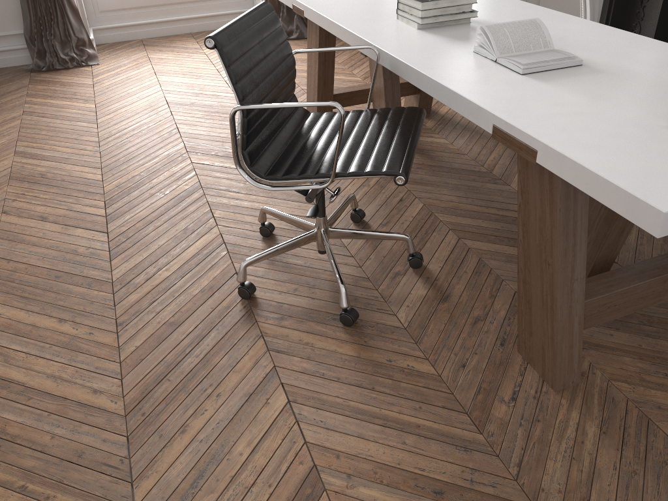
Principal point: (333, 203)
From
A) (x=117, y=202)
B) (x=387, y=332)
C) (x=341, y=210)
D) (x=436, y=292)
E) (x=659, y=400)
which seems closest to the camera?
(x=659, y=400)

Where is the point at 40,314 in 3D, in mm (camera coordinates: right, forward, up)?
(-1024, 2014, -388)

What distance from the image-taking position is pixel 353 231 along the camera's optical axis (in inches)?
83.5

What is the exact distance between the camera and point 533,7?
251 cm

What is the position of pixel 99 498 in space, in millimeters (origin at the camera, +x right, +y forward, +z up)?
(-576, 1417, -725)

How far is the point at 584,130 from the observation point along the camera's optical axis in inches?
54.8

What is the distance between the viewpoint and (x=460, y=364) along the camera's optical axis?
1749 millimetres

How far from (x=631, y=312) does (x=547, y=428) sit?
0.46m

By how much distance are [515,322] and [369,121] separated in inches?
33.0

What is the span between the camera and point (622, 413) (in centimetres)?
158

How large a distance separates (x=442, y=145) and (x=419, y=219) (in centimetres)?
76

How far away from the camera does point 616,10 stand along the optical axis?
11.0 ft

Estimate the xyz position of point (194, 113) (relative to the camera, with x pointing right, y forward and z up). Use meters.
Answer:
(-0.87, 3.60, 0.56)

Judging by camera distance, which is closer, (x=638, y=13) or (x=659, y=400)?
(x=659, y=400)

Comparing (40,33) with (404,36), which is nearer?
(404,36)

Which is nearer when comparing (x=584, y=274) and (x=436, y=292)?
(x=584, y=274)

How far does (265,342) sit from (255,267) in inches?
15.7

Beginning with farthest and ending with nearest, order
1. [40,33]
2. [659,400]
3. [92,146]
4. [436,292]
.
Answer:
[40,33]
[92,146]
[436,292]
[659,400]

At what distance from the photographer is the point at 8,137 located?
3.38m

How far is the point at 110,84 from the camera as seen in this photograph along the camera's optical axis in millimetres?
4149

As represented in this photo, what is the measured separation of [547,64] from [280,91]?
859 mm

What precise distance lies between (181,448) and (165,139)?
2096mm

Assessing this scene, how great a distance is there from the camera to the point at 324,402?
5.40ft
